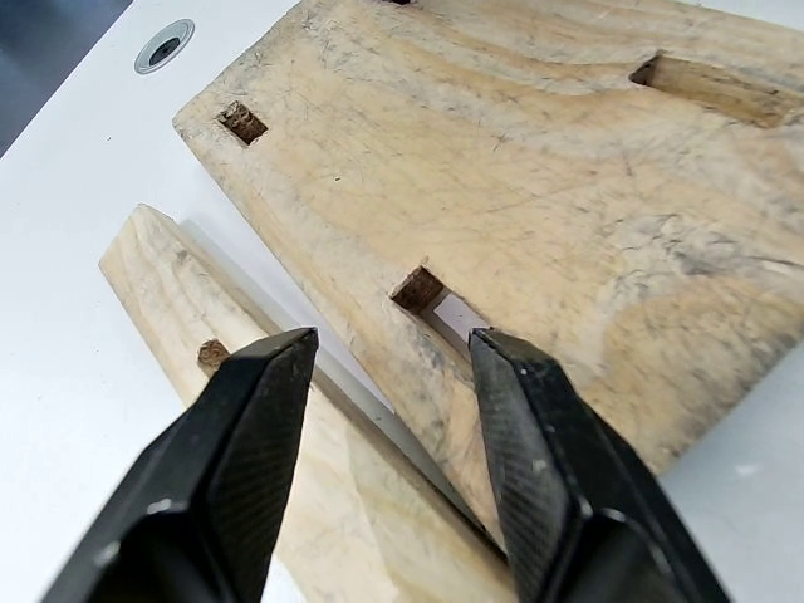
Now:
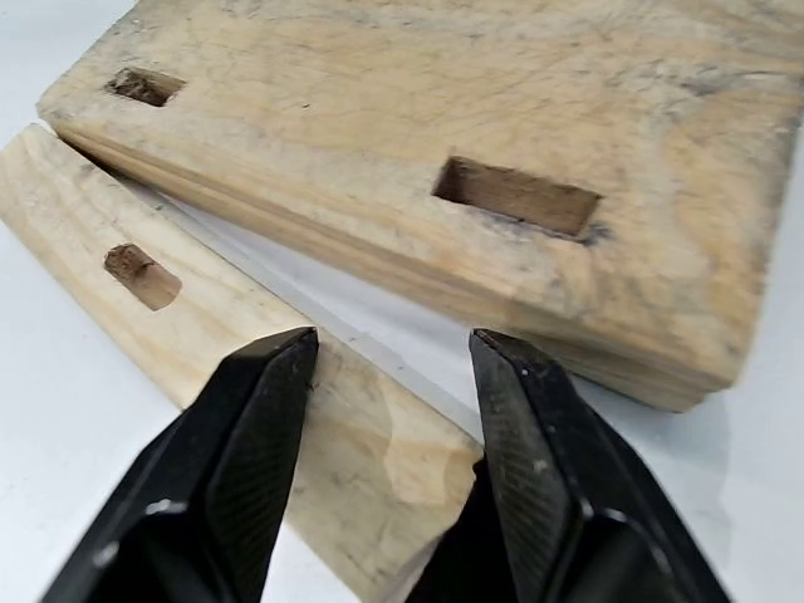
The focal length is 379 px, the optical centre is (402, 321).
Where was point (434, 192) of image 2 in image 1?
moved
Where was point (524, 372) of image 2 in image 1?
on the gripper
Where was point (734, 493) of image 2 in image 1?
out of view
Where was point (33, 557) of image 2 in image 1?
hidden
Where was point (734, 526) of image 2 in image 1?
out of view
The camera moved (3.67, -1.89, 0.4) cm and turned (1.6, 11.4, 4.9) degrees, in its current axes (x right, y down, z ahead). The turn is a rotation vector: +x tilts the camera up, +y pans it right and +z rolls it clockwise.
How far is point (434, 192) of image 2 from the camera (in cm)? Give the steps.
Same point in image 1: it moved, so can't triangulate
Depth by eye ≈ 9.9 cm
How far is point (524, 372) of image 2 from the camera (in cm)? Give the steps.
Same point in image 1: it moves with the camera, so can't triangulate
Depth by eye ≈ 6.8 cm
